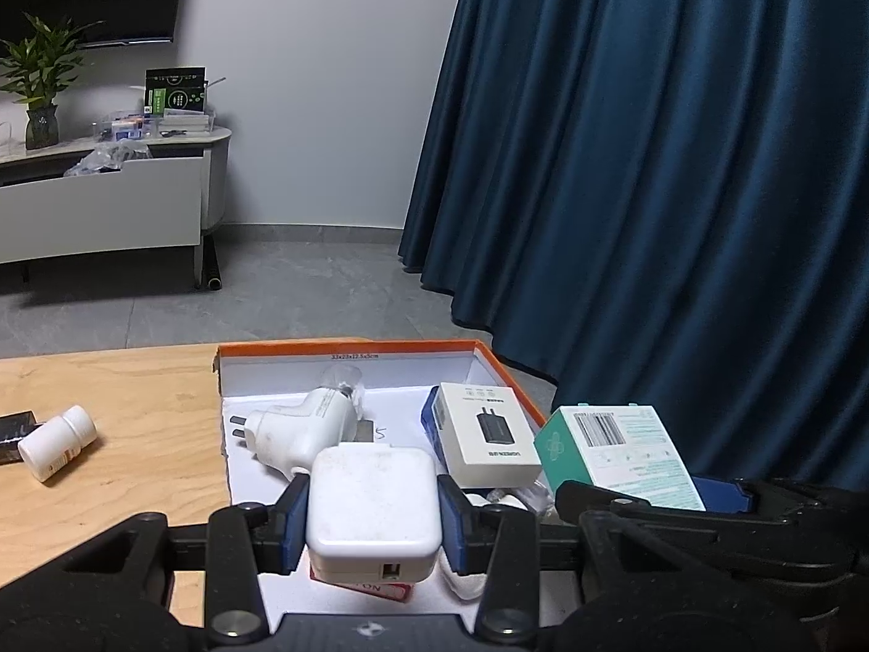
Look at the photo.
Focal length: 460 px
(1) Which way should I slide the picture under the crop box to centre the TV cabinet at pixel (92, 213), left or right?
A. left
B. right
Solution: B. right
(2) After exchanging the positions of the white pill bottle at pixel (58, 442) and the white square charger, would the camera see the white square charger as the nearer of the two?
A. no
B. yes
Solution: A. no
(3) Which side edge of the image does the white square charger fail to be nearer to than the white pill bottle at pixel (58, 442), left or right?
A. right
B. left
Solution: B. left
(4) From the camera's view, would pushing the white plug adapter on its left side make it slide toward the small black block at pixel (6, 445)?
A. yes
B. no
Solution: B. no
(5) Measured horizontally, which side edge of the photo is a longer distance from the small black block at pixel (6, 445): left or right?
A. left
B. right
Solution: B. right
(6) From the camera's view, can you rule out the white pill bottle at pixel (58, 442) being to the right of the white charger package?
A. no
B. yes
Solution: B. yes
